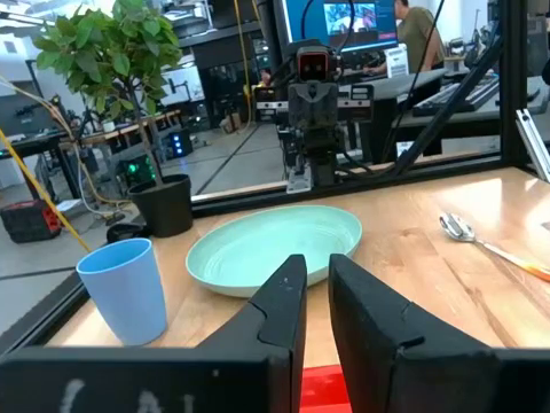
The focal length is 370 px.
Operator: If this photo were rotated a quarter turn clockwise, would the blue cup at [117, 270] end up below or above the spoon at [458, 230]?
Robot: above
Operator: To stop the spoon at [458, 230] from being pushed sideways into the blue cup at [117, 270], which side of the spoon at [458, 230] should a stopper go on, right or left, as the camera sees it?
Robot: left
